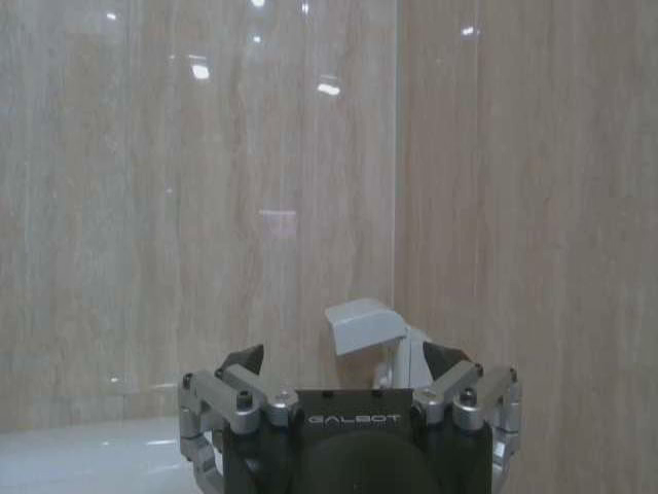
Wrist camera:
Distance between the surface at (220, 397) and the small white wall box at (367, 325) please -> 14.0 inches.
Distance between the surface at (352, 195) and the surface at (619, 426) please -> 15.5 inches.
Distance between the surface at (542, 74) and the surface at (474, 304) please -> 6.8 inches.
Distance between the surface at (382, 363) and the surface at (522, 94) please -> 13.2 inches.
